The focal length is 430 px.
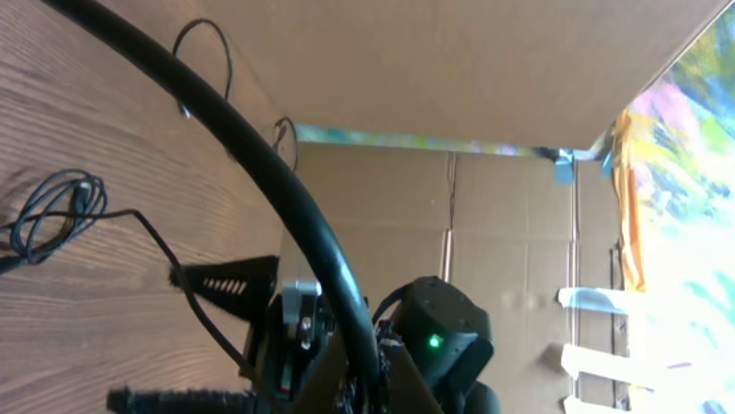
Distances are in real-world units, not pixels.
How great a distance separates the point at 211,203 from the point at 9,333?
0.38 m

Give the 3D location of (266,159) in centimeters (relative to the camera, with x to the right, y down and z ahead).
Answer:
(-1.7, -0.8, 7.0)

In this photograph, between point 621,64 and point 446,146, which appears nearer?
point 621,64

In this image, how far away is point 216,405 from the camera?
241 mm

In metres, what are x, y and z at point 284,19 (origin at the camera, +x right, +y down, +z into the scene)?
(-0.136, -0.308, 0.698)

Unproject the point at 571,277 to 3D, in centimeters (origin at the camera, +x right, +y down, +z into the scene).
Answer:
(48.9, 17.0, 103.2)

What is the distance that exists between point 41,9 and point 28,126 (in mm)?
112

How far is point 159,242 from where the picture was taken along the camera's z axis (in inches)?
24.05

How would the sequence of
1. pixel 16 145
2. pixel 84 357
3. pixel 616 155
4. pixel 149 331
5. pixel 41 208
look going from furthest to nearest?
pixel 616 155 > pixel 149 331 > pixel 84 357 > pixel 41 208 > pixel 16 145

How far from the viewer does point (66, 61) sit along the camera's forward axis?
43.7cm

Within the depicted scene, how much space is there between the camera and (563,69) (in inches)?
29.21

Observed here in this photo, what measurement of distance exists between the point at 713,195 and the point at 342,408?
1.28 metres

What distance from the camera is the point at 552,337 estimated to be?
1013mm

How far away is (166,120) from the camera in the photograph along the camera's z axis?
609 millimetres

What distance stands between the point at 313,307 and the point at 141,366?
48.3cm

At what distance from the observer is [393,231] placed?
3.658 ft

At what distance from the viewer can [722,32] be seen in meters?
1.10

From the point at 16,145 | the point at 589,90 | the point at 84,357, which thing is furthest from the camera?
the point at 589,90

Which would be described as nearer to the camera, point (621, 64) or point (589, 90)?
point (621, 64)

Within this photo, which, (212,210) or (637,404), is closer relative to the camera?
(212,210)

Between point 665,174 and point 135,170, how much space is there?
3.763 feet

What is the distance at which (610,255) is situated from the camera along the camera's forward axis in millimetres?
1027

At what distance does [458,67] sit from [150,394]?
704 mm
